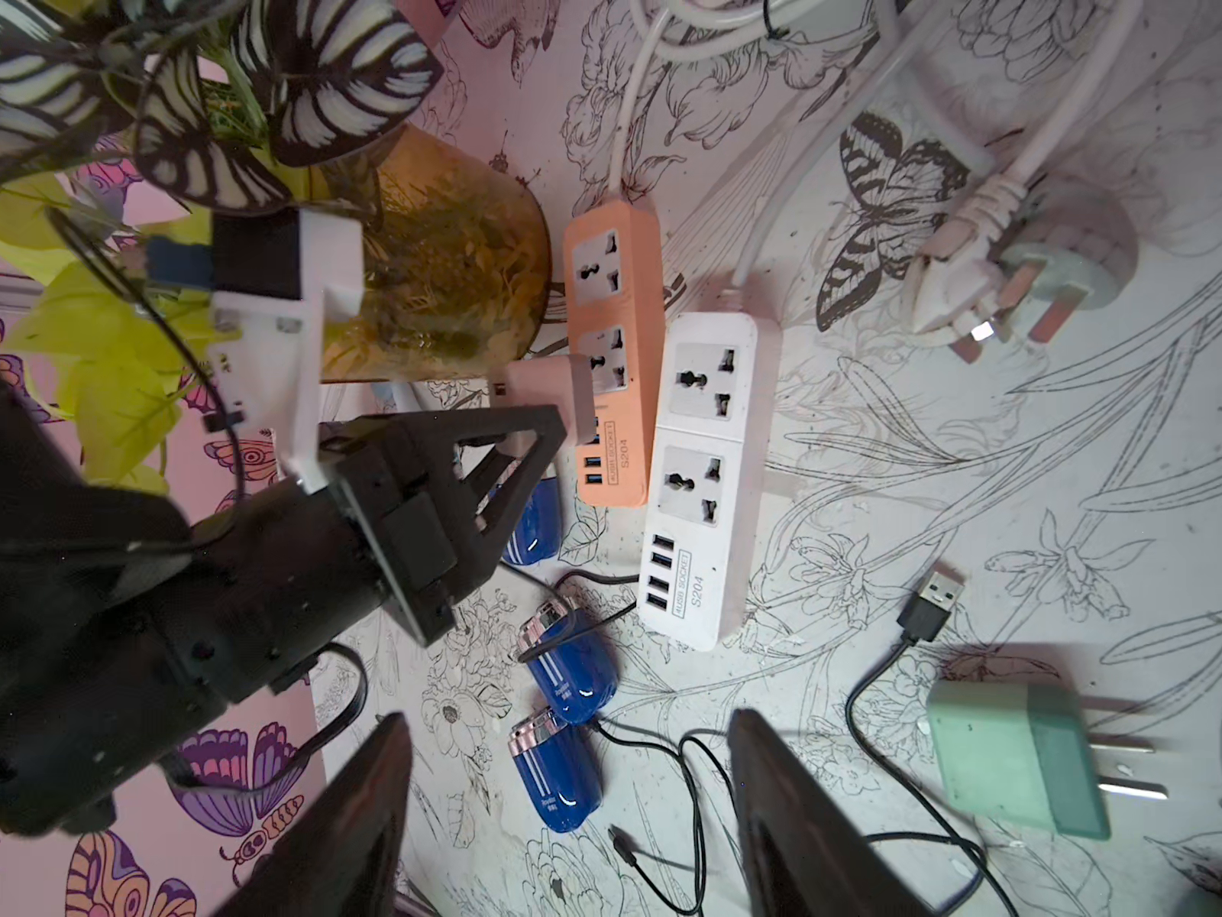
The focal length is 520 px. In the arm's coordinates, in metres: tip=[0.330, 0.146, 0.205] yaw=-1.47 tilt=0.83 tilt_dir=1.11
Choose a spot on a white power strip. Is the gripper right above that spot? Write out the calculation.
White power strip: at (721, 348)
Where the gripper would land: (860, 549)
Error right in the picture ~ -0.056 m
Error up in the picture ~ 0.087 m
Picture right, in the arm's axes = (cos(yaw), sin(yaw)) = (cos(-1.47), sin(-1.47)) = (0.101, -0.995)
Picture up, in the arm's axes = (-sin(yaw), cos(yaw)) = (0.995, 0.101)
Move = error right * picture right + error up * picture up = -0.056 * (0.101, -0.995) + 0.087 * (0.995, 0.101) = (0.081, 0.065) m
Goal = tip + move = (0.330, 0.146) + (0.081, 0.065) = (0.411, 0.211) m
Distance to move = sqrt(0.081**2 + 0.065**2) = 0.104 m
Lined up (within 0.02 m)? 0.104 >= 0.02, so no
